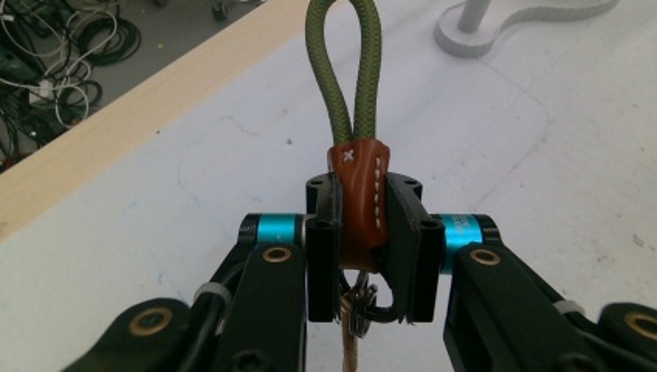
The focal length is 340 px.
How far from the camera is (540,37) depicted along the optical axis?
1.091ft

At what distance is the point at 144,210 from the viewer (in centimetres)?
28.2

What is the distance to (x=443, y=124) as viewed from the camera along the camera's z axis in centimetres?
30.0

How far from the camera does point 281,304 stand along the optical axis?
58 mm

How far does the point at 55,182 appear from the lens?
0.32 m

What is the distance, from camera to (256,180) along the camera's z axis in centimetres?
28.7

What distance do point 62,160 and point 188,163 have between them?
14.0 cm

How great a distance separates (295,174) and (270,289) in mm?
229

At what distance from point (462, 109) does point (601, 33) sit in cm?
17.3

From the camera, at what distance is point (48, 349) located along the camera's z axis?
0.801 ft

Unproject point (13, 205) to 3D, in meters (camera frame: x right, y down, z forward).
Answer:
(-0.294, 0.018, 0.311)

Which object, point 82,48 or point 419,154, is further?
point 82,48

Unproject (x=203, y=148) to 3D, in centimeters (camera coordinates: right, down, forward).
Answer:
(-11.2, -3.4, 30.2)

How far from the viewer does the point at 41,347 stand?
0.803 feet

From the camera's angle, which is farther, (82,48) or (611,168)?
(82,48)

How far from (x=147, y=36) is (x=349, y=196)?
55.82 inches

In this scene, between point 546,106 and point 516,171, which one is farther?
point 546,106

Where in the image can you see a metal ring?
(360, 306)
